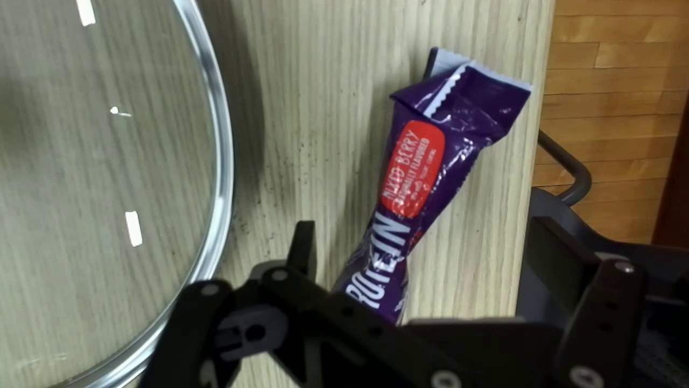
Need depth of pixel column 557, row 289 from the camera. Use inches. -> 5.3 inches
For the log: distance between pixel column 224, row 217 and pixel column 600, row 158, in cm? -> 117.3 centimetres
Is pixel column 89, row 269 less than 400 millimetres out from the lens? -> yes
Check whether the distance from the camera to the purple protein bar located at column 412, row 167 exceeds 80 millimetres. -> yes
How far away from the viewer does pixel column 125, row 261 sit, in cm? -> 17.8 centimetres
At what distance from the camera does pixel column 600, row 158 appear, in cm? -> 107.1 centimetres
